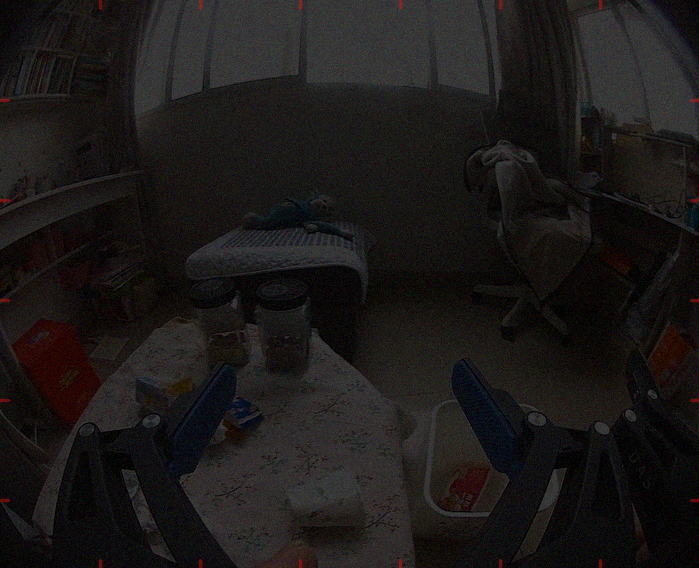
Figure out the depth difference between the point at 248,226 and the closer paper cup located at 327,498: 78.1cm farther.
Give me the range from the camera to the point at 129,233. The depth is 111.0cm.
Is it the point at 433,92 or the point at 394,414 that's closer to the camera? Should be the point at 394,414.
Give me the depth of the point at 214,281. 49.1cm from the camera.
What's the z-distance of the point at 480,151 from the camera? Roughly 94.7cm from the viewpoint.
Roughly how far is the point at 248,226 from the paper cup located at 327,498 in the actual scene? Straight line: 99.1cm.
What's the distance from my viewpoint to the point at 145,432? Close to 5.6cm.
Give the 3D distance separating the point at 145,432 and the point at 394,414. It comes to 43.8cm.
